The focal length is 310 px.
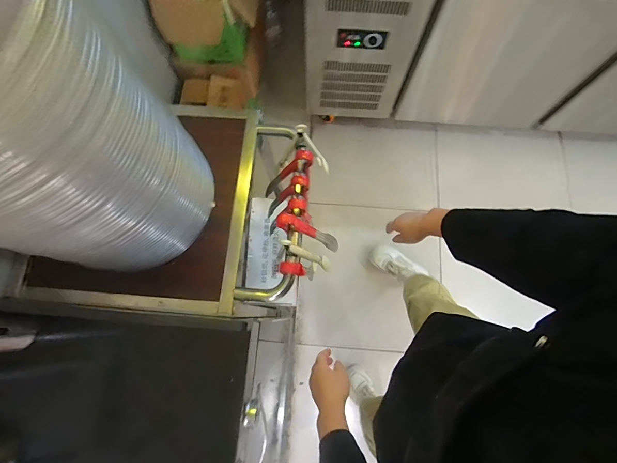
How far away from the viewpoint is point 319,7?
90.3 cm

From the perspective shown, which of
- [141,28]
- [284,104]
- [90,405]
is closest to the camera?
[90,405]

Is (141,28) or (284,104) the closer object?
(141,28)

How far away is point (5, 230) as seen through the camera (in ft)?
1.18

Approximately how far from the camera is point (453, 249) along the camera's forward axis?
21.35 inches

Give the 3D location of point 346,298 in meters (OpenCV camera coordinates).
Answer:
(0.158, 0.275, 1.284)

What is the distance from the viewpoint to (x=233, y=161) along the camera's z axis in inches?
25.12

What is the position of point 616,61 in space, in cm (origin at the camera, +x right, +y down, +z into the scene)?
(113.7, -62.9, 115.3)

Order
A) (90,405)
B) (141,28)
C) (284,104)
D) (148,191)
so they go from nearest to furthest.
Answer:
(148,191), (90,405), (141,28), (284,104)

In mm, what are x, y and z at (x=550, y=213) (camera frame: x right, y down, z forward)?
(313, -23, 405)

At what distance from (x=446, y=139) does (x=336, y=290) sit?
0.85 m

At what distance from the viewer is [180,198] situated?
0.57 m

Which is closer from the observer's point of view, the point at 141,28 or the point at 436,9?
the point at 436,9

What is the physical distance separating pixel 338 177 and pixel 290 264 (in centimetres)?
110.2

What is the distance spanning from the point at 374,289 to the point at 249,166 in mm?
830

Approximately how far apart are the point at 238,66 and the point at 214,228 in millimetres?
802

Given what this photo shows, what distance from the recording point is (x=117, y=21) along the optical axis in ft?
3.28

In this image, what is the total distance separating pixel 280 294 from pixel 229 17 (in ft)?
2.90

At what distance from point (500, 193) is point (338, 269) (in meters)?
0.86

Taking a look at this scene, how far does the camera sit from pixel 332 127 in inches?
58.48

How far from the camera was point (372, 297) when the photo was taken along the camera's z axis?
1.27 meters

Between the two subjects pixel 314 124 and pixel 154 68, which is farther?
pixel 314 124

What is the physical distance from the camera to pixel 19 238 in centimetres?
37.9
